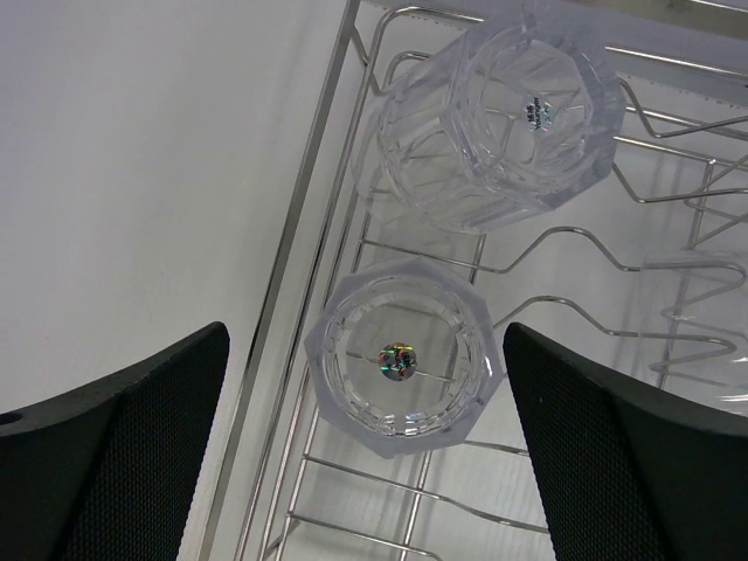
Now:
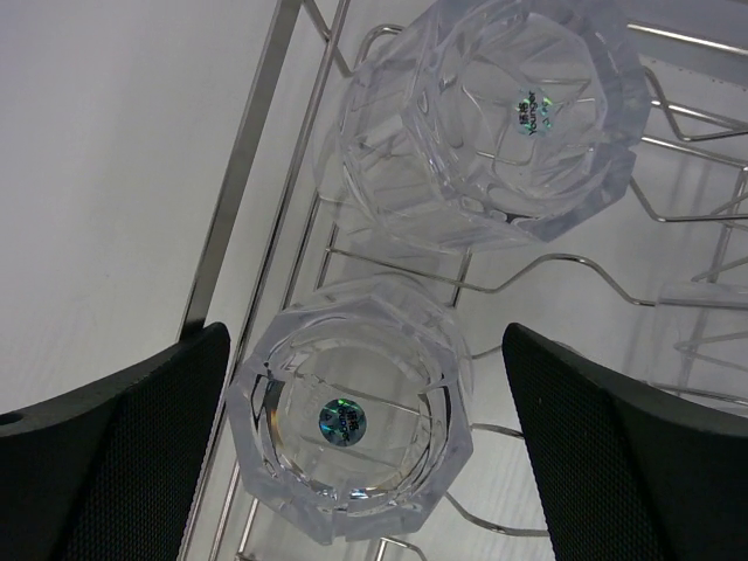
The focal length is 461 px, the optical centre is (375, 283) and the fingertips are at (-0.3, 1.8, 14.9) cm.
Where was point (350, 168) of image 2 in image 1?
[390, 167]
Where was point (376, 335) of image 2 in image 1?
[422, 290]
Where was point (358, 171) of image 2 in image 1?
[398, 167]
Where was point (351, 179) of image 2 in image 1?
[390, 176]
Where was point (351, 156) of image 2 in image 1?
[392, 155]
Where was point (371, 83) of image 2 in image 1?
[404, 99]
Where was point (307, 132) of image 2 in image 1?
[350, 143]
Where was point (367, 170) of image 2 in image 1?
[406, 165]
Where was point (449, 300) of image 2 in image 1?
[468, 278]
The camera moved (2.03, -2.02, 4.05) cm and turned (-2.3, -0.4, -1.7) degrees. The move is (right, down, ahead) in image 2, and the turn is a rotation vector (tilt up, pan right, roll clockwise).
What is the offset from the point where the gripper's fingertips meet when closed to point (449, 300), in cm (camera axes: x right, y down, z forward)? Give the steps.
Match in image 1: (468, 278)
Lens distortion: small
Corrected for the turn = (468, 278) rotated by (2.3, 0.4, 1.7) degrees = (472, 262)
Shift in y = 262 - 300 = -38 px
Pixels from centre = 262 - 283 = -21 px
Depth = (focal length * move down - pixels from centre * move ahead) / shift = (461 * (-2.02) - (-21) * 4.05) / (-38) = (-931.22 - (-85.05)) / (-38) = -846.17 / (-38) = 22.3 cm
Right of the camera = (x - centre x) * depth / focal length = (449 - 375) * 22.3 / 461 = 3.6 cm
Down from the camera = (y - centre y) * depth / focal length = (300 - 283) * 22.3 / 461 = 0.8 cm
Offset = (right, down, depth) - fingertips = (3.6, 0.8, 22.3) - (-0.3, 1.8, 14.9) = (3.9, -1.0, 7.4) cm
If I closed now, would that point be between the fingertips? no
